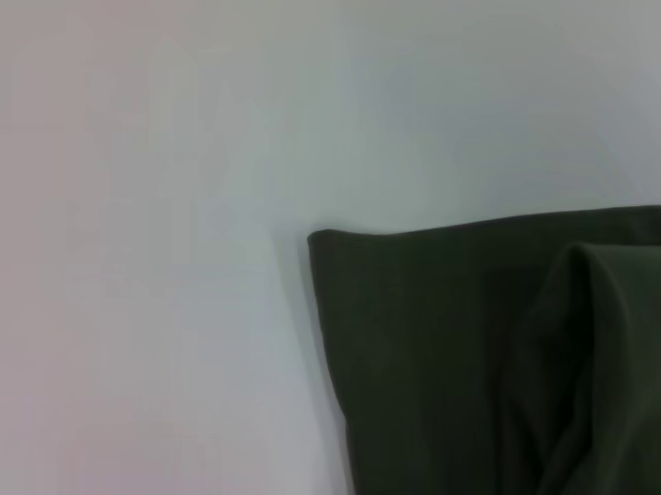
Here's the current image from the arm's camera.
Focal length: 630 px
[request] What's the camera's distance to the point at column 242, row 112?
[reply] 24.2 centimeters
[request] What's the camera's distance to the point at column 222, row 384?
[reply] 20.3 centimeters
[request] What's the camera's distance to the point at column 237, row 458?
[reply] 19.6 centimeters
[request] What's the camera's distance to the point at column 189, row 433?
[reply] 19.5 centimeters
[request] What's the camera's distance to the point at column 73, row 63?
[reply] 23.4 centimeters
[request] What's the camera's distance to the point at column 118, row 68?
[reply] 23.7 centimeters
